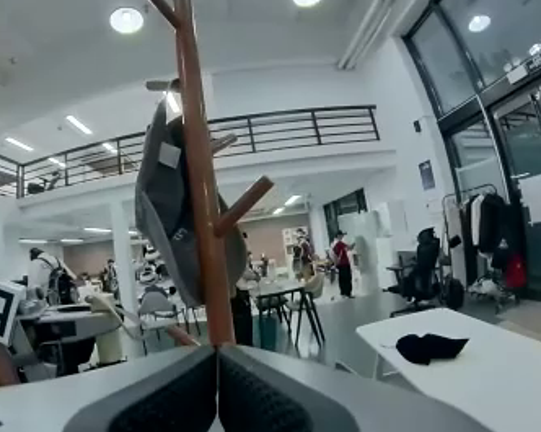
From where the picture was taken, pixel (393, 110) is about 4.53 metres away.
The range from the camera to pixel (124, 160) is 4.69 metres.
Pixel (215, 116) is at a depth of 4.82 metres.
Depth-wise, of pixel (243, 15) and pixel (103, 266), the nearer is pixel (243, 15).
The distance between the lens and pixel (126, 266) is 3.93 metres.
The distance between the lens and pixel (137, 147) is 4.78 metres.
